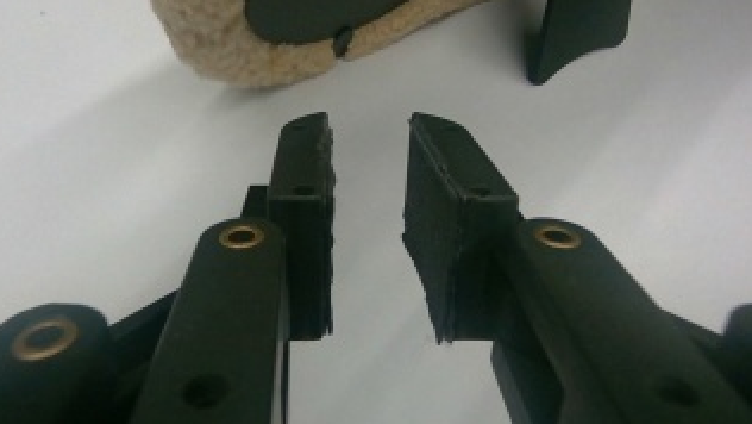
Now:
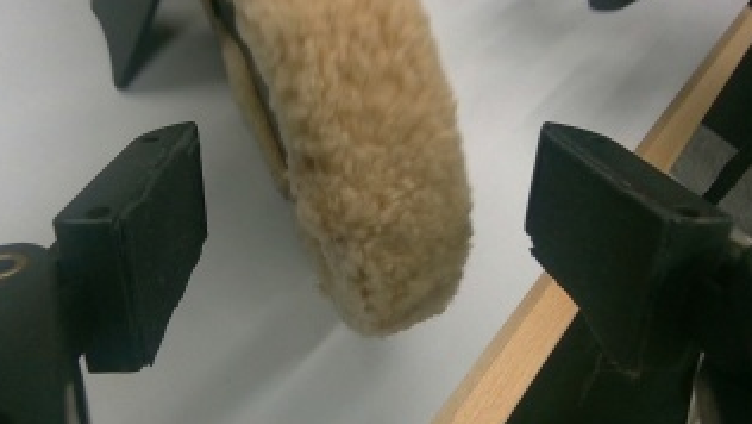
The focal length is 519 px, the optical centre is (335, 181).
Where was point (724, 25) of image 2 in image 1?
out of view
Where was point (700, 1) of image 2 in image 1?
out of view
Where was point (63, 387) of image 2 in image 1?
on the gripper
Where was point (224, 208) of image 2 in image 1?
hidden
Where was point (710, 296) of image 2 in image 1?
on the gripper
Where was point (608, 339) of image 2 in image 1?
on the gripper
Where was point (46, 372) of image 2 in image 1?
on the gripper
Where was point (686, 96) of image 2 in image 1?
out of view
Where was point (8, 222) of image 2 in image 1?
hidden
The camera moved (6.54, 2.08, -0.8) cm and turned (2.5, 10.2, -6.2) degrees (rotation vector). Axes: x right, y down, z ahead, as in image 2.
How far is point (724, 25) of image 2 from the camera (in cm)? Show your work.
Same point in image 1: out of view, so can't triangulate
Depth by eye ≈ 37.3 cm
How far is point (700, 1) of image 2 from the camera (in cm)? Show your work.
Same point in image 1: out of view, so can't triangulate
Depth by eye ≈ 38.1 cm
